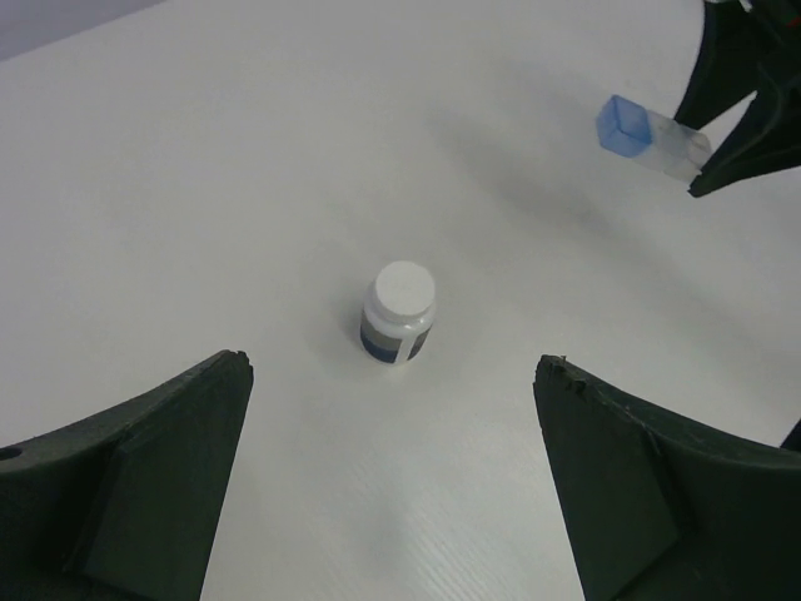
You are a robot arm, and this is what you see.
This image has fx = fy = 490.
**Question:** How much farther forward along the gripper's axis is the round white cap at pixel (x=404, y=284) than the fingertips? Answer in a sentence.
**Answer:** The along-axis distance from the fingertips to the round white cap at pixel (x=404, y=284) works out to 12.5 cm.

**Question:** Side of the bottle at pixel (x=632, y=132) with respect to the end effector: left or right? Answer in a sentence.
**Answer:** For alignment with the bottle at pixel (x=632, y=132), the direction of travel is right.

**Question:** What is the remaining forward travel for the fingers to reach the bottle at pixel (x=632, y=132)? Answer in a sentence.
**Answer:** The along-axis distance from the fingertips to the bottle at pixel (x=632, y=132) works out to 21.2 cm.

